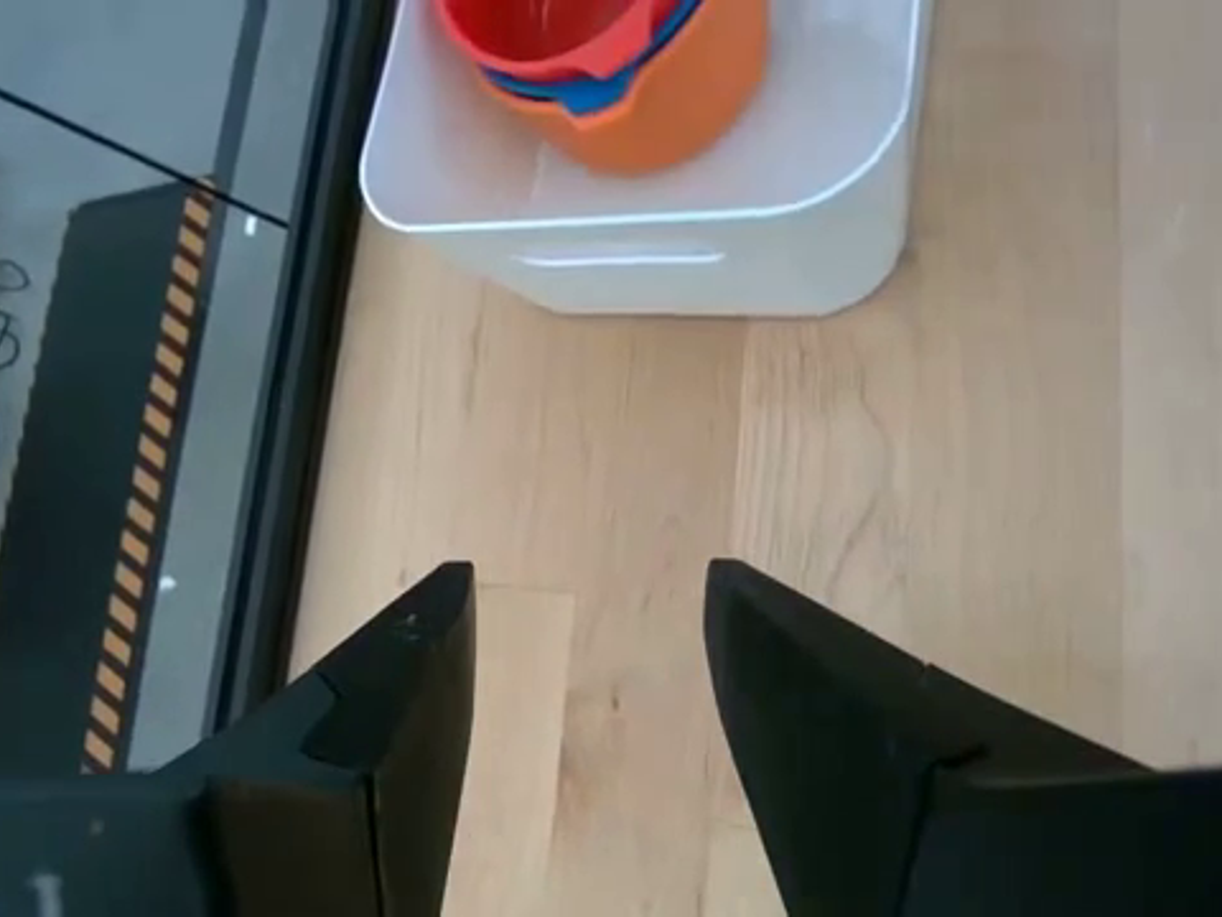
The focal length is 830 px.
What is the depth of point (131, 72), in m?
1.931
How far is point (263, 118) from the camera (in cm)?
165.9
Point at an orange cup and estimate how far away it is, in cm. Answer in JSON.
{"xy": [696, 85], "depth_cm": 22.4}
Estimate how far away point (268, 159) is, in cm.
162.6
